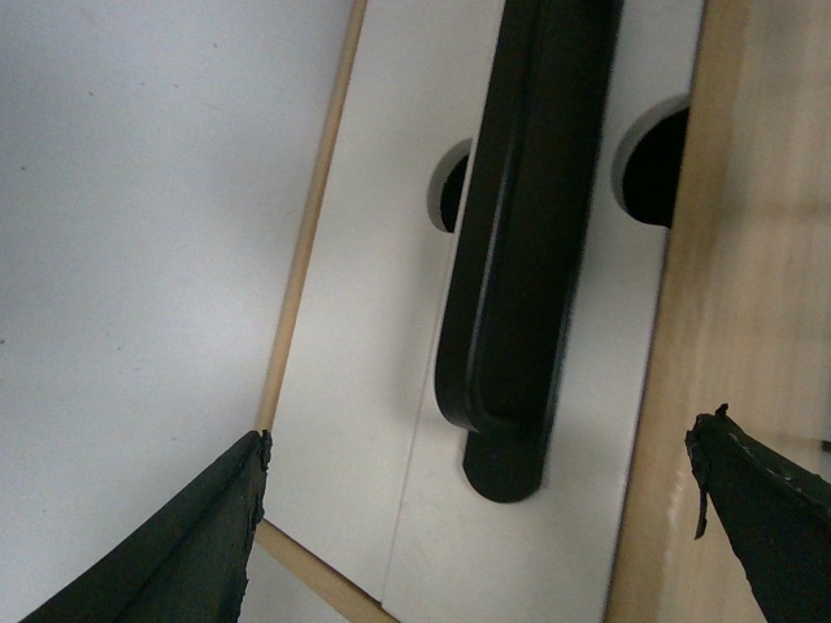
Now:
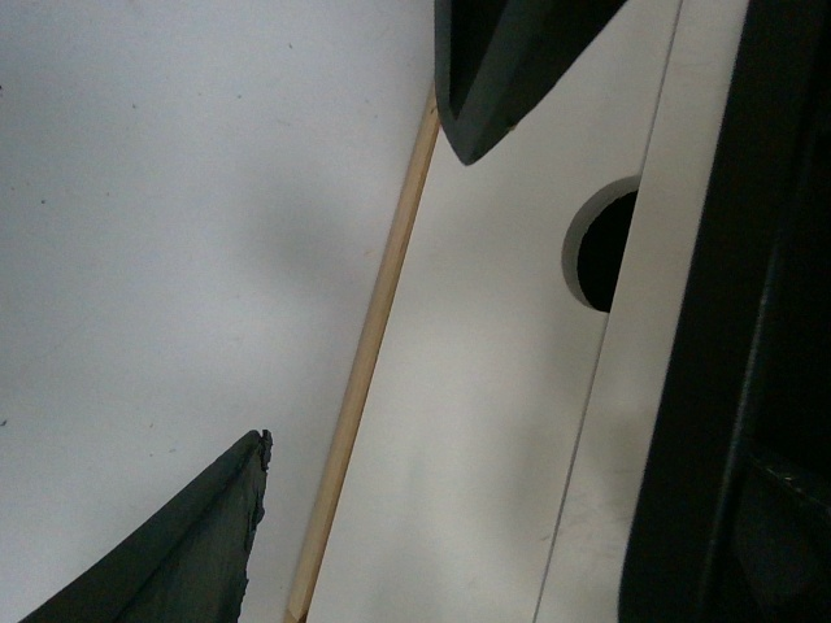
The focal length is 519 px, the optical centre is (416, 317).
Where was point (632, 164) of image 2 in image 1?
[468, 128]
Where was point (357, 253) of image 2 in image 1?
[281, 214]
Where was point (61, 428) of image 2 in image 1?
[46, 349]
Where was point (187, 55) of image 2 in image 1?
[131, 52]
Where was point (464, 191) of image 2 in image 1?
[362, 158]
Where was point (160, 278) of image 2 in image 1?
[119, 231]
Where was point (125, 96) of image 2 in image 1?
[82, 85]
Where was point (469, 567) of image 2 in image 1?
[371, 425]
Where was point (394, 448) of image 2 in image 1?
[316, 359]
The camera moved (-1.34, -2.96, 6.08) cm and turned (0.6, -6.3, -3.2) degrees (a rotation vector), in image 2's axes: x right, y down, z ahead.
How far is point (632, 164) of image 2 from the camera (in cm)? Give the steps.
Same point in image 1: (468, 128)
Lens distortion: small
Without the rotation = (468, 128) rotated by (-0.6, 6.3, 3.2) degrees = (537, 136)
Shift in x = 537 − 632 = -95 px
Pixels from centre = 537 − 416 = 121 px
Depth = (focal length × move right − pixels from centre × move ahead) / shift = (519 × (-1.34) − 121 × 6.08) / (-95) = (-695.46 − 735.68) / (-95) = -1431.14 / (-95) = 15.1 cm
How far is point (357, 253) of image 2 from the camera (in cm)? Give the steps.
Same point in image 1: (281, 214)
Lens distortion: small
Without the rotation = (281, 214) rotated by (-0.6, 6.3, 3.2) degrees = (346, 216)
Shift in y = 216 − 253 = -37 px
Pixels from centre = 216 − 317 = -101 px
Depth = (focal length × move down − pixels from centre × move ahead) / shift = (519 × (-2.96) − (-101) × 6.08) / (-37) = (-1536.24 − (-614.08)) / (-37) = -922.16 / (-37) = 24.9 cm
